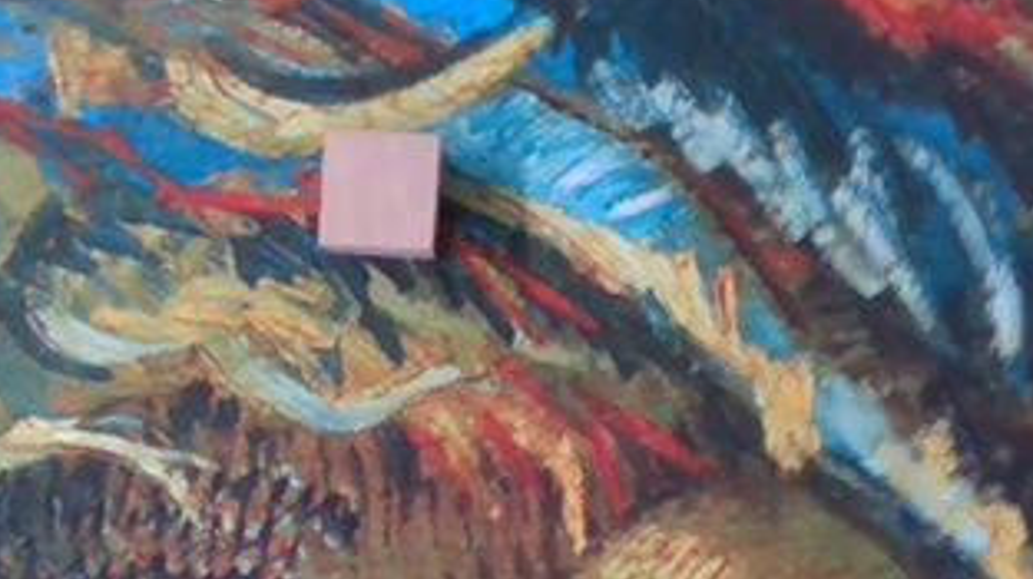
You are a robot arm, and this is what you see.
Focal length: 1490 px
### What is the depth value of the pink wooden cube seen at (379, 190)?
37.7cm

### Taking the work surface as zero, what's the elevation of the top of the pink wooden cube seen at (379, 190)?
2.8cm

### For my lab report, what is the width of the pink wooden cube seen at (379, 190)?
2.9cm

